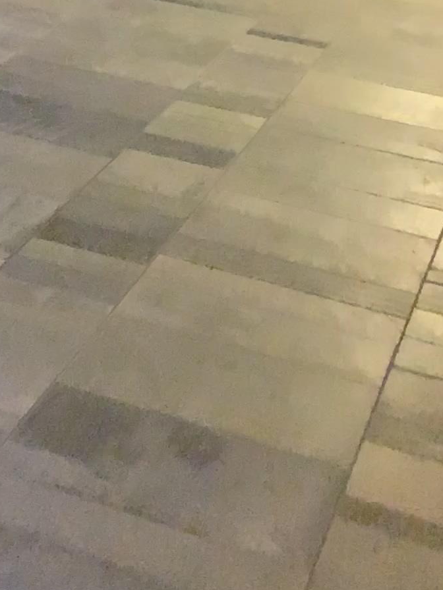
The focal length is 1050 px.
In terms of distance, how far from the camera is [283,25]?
3.73m

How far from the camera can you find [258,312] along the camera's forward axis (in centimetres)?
231

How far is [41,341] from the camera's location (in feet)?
7.17

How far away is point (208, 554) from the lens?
176cm

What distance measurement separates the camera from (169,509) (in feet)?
6.02

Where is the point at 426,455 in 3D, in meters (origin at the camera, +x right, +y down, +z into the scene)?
(0.38, 0.30, 1.98)

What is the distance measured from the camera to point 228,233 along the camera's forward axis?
2560 mm

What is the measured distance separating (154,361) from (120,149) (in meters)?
0.93

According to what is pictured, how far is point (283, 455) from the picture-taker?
6.42ft

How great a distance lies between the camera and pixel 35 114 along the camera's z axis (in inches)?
120

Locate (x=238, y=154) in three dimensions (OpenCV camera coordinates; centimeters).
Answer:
(5, -39, 291)

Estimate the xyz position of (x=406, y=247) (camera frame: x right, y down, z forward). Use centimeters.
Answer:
(45, -12, 256)

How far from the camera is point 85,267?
241cm
